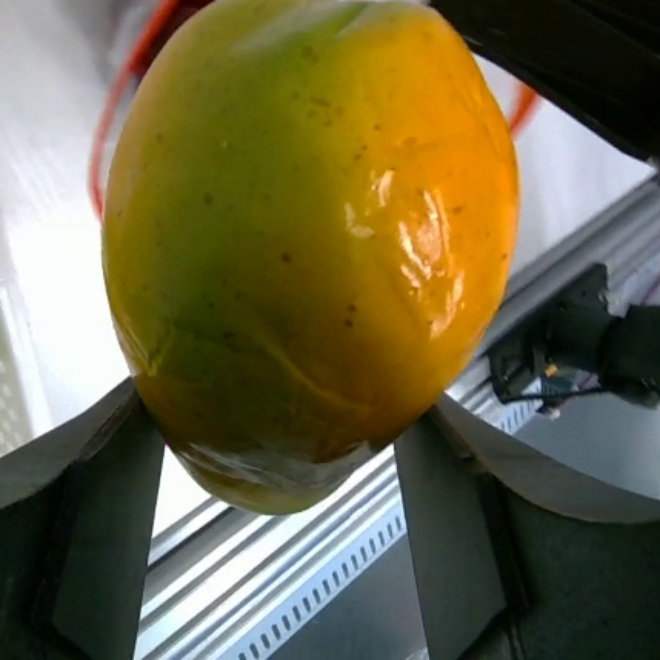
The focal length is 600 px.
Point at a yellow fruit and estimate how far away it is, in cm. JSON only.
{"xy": [311, 214], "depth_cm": 7.5}
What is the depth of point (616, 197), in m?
0.66
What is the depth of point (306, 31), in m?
0.08
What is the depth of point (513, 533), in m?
0.07
